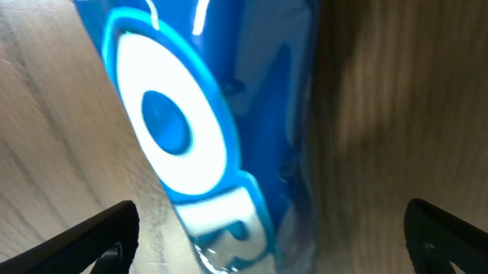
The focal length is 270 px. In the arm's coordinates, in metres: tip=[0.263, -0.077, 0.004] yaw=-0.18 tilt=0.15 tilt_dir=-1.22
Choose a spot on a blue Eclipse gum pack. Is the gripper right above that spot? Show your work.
Blue Eclipse gum pack: pixel (201, 33)
Spot straight below the gripper: (263, 183)
Error right in the image: about -0.012 m
Error up in the image: about 0.070 m
Image right, in the arm's axes = (cos(yaw), sin(yaw)) = (cos(-0.18), sin(-0.18)) = (0.984, -0.179)
Image up, in the arm's axes = (-sin(yaw), cos(yaw)) = (0.179, 0.984)
Move = error right * image right + error up * image up = -0.012 * (0.984, -0.179) + 0.070 * (0.179, 0.984) = (0.001, 0.071) m
Goal = tip + move = (0.263, -0.077) + (0.001, 0.071) = (0.264, -0.006) m
Length of the move = sqrt(0.001^2 + 0.071^2) = 0.071 m
Lined up (within 0.02 m)? 0.071 >= 0.02, so no
